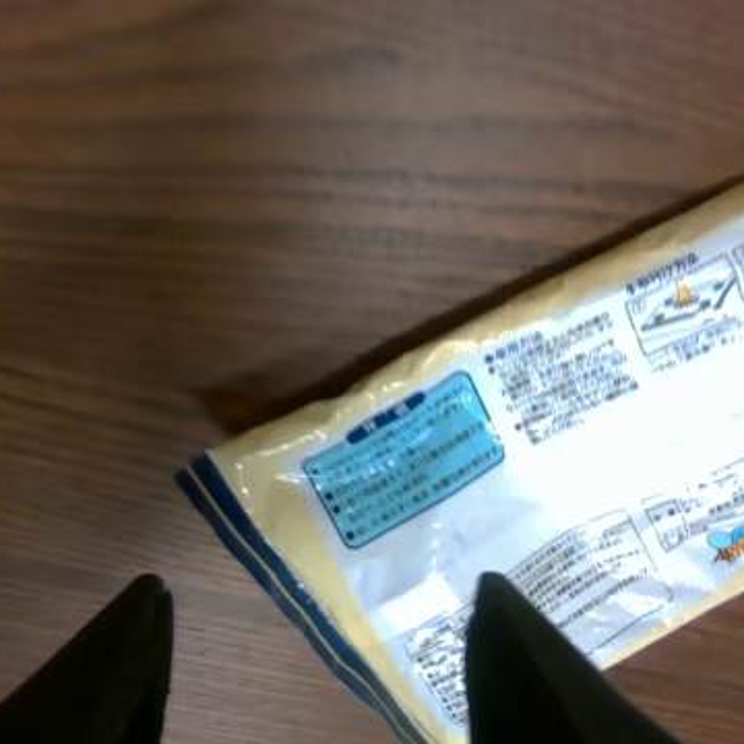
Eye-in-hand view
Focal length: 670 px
[request] Compute the distance from the fingertips to the snack packet @ (623,445). Measure in meters. Just the number.
[reply] 0.152
